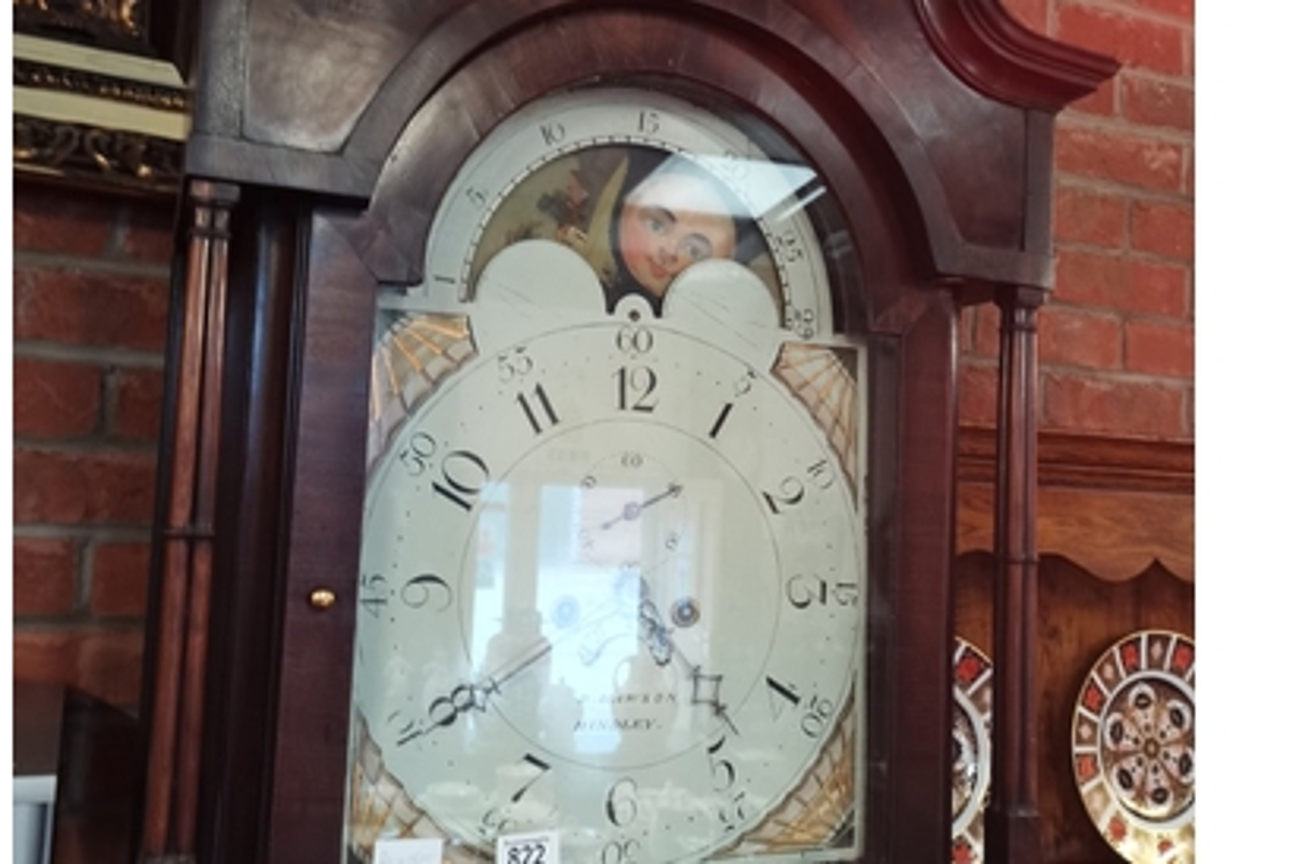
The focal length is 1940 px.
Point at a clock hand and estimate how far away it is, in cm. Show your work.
Location: (673, 651)
Endpoints: (638, 584), (736, 733)
Size in pixels = √((736 - 638)² + (733 - 584)²) = 178 px
Physical size ≈ 10.8 cm
Distance from the camera = focal length · physical size / size in pixels = 1940 · 10.8 / 178 = 117.7 cm
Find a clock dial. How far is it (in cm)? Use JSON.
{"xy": [610, 540], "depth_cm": 117.3}
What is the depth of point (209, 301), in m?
1.081
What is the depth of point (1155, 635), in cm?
178.5
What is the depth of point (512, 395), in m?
1.161
